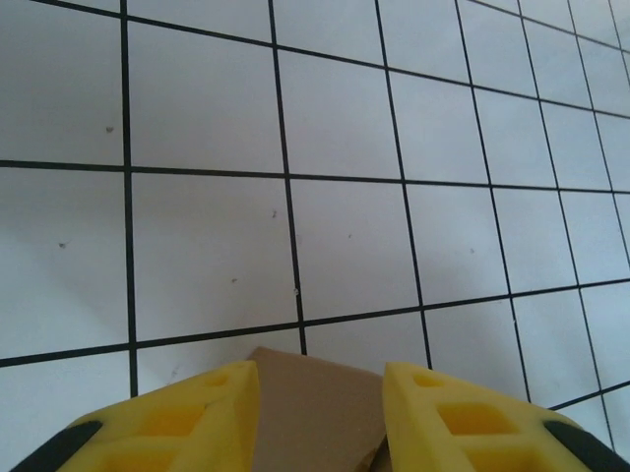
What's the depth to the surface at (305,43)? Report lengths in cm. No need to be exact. Maybe 30 cm.
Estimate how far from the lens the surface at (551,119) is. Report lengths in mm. Looks like 416 mm.
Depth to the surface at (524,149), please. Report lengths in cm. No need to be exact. That's 39 cm.
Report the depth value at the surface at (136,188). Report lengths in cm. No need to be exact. The camera is 23 cm from the surface at (136,188).
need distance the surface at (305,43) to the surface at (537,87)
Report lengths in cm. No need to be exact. Approximately 28 cm.
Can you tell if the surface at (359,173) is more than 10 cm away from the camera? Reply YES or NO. YES
